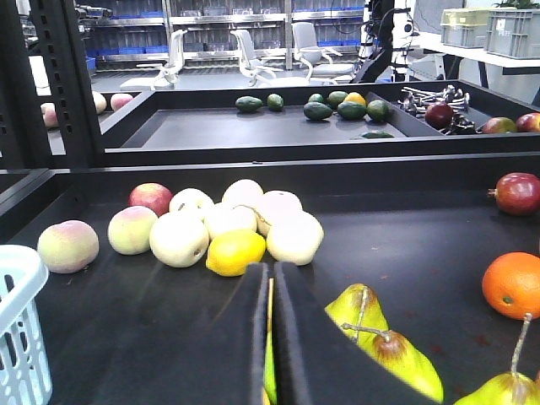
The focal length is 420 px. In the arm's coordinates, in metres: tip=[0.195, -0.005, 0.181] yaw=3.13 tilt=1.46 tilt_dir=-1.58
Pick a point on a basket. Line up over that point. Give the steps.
Basket: pixel (25, 375)
Going straight down, the gripper lands: below the image
Error right in the image ≈ -0.208 m
Error up in the image ≈ 0.160 m
Image right, in the arm's axes = (cos(yaw), sin(yaw)) = (cos(3.13), sin(3.13)) = (-1.000, 0.012)
Image up, in the arm's axes = (-sin(yaw), cos(yaw)) = (-0.012, -1.000)
Move = error right * image right + error up * image up = -0.208 * (-1.000, 0.012) + 0.160 * (-0.012, -1.000) = (0.206, -0.162) m
Target = tip + move = (0.195, -0.005) + (0.206, -0.162) = (0.401, -0.167) m
Distance to move = sqrt(0.206^2 + (-0.162)^2) = 0.262 m
Lined up before moving (within 0.02 m)? 0.262 >= 0.02, so no
